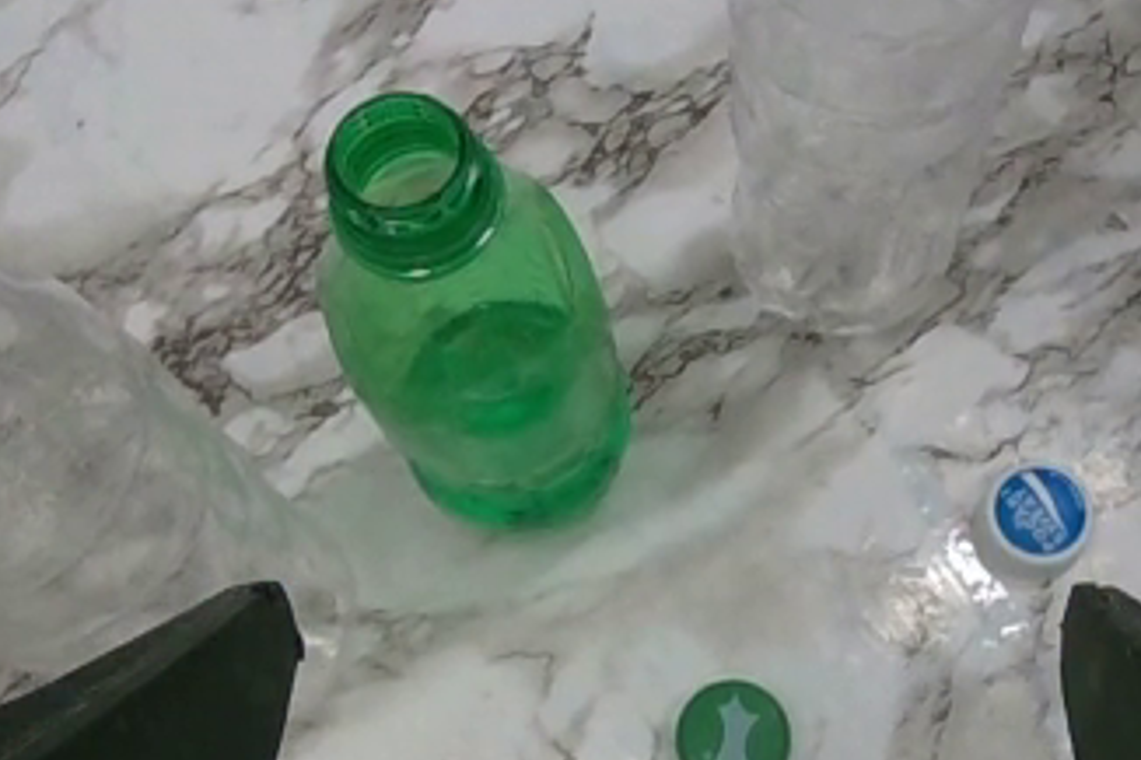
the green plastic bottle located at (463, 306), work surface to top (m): 0.156
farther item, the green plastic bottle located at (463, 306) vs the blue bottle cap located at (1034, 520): blue bottle cap
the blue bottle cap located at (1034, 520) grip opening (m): 0.031
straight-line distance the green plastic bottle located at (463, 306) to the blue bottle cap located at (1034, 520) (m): 0.173
